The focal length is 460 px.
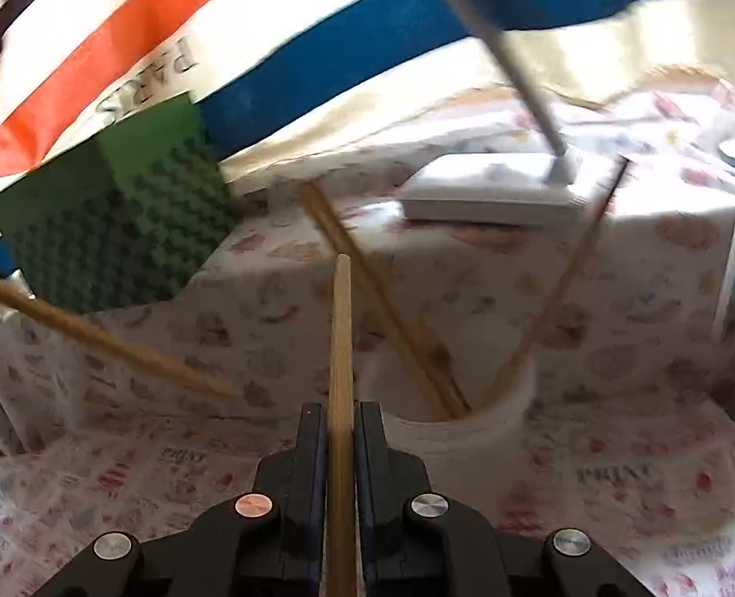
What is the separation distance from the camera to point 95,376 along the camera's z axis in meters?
0.420

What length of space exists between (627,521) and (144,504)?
14.42 inches

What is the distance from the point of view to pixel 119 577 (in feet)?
0.169

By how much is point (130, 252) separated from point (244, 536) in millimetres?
281

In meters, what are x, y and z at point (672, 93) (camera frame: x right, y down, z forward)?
(0.270, -0.177, 0.308)

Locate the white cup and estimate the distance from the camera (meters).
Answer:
(448,427), 0.210 meters

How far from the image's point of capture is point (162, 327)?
1.181 feet

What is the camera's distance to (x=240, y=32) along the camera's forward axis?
336mm

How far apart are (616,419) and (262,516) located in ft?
1.001

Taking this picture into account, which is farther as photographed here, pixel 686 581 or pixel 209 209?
pixel 209 209

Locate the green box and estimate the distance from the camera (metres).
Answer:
(115, 225), 0.283 metres

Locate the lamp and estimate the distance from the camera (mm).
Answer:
(489, 191), 269 mm

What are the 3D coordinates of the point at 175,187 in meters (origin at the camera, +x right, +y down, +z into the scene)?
(-0.146, -0.085, 0.324)

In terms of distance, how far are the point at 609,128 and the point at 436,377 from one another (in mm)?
245

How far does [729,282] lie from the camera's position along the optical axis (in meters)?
0.206

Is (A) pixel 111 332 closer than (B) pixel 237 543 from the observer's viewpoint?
No

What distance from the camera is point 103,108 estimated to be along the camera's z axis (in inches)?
15.27

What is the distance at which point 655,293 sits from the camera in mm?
260

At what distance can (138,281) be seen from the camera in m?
0.310

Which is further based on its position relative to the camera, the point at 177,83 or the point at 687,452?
the point at 177,83
